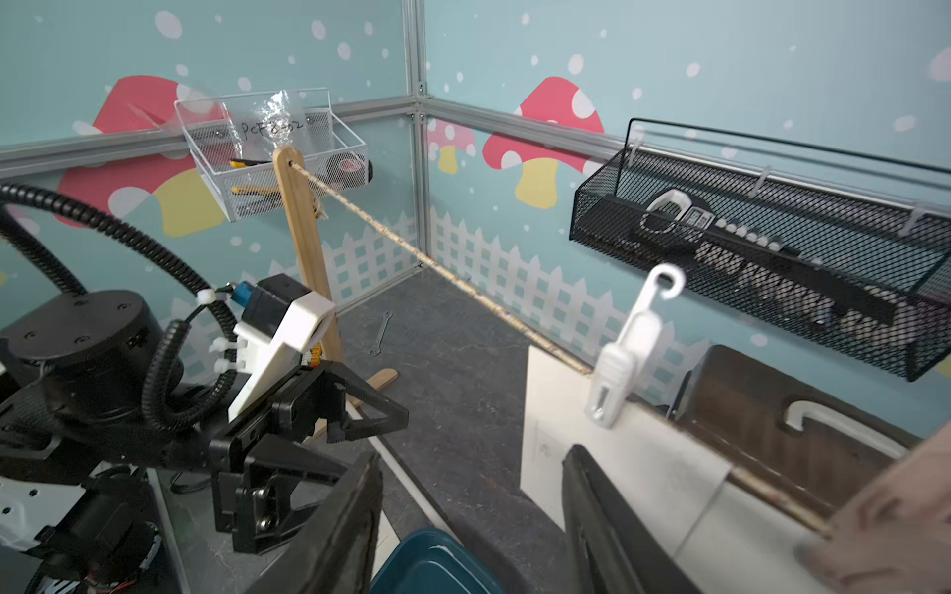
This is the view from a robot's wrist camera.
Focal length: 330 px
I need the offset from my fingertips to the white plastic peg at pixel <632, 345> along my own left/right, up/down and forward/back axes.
About 7.2 cm to the right, 0.1 cm up and 5.9 cm forward.
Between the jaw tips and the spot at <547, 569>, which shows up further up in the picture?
In the picture, the jaw tips appear further up.
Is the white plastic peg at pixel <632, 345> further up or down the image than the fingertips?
The white plastic peg at pixel <632, 345> is further up in the image.
